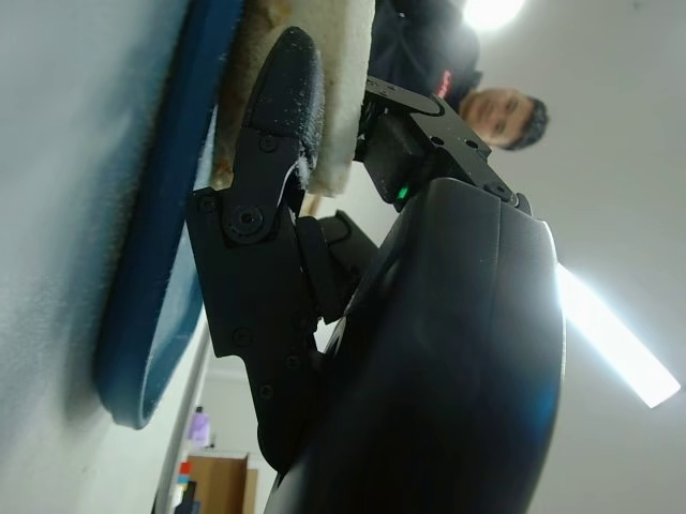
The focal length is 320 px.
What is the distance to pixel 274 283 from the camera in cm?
7.7

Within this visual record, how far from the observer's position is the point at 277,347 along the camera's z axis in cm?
7.5

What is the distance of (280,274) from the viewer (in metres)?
0.077

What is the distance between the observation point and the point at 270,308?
7.6 cm

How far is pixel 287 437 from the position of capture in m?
0.071

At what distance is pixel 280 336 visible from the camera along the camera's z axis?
0.246 ft

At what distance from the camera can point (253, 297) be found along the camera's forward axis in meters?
0.076
